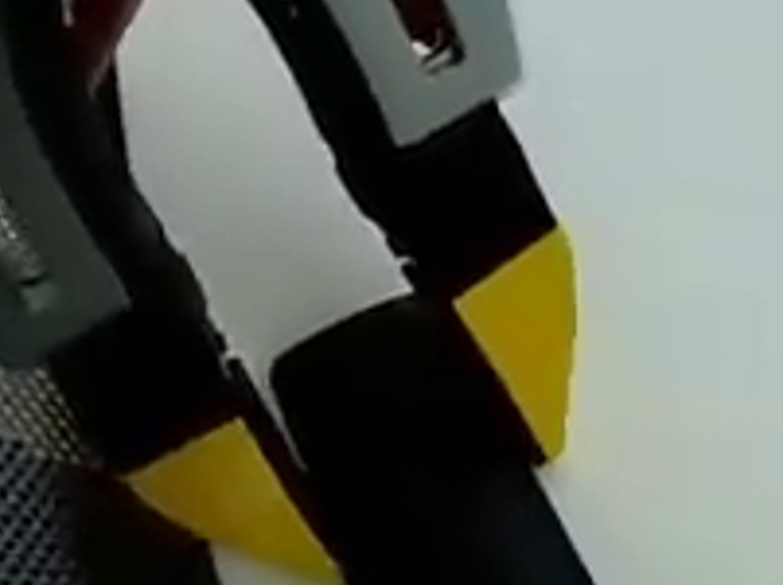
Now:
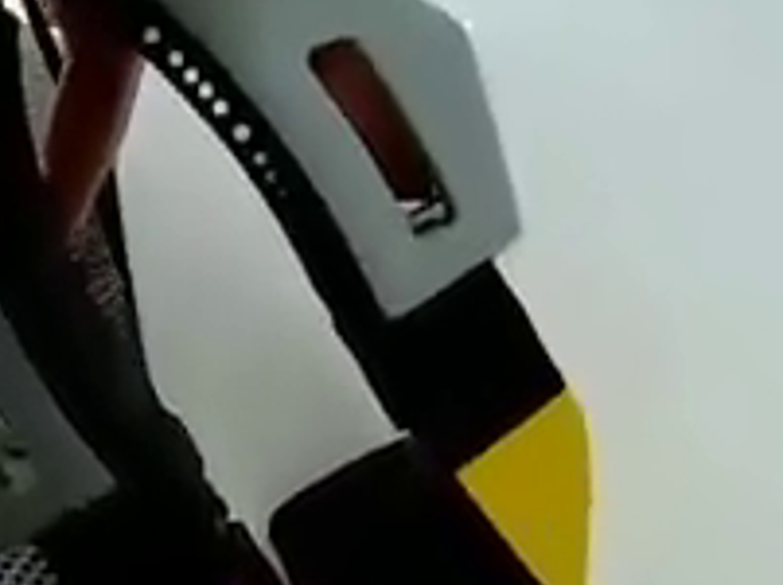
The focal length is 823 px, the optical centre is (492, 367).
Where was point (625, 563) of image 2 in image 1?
[605, 449]
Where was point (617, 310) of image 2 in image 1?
[605, 206]
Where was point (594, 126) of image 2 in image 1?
[589, 35]
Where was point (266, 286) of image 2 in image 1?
[260, 173]
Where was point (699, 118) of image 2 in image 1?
[693, 34]
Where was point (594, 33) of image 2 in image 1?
out of view
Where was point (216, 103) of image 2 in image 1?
out of view
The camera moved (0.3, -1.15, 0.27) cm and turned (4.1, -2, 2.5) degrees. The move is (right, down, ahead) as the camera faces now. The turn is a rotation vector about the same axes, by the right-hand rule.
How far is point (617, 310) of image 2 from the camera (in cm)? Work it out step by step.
Same point in image 1: (605, 206)
Lens distortion: small
Corrected for the turn = (605, 206) rotated by (-4.1, 2, -2.5) degrees = (627, 260)
Shift in y = 260 − 310 = -50 px
Pixels from centre = 260 − 367 = -107 px
Depth = (focal length × move down − pixels from centre × move ahead) / shift = (823 × (-1.15) − (-107) × 0.27) / (-50) = (-946.45 − (-28.89)) / (-50) = -917.56 / (-50) = 18.4 cm
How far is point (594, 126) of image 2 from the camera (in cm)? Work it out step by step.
Same point in image 1: (589, 35)
Lens distortion: too large to triangulate
Estimated depth ≈ 20.5 cm
